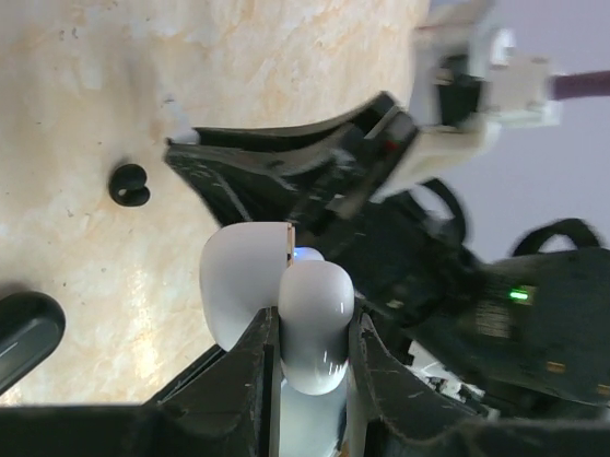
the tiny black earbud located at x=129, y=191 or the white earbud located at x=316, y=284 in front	white earbud
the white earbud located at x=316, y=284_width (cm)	1.9
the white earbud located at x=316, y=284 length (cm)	4.1
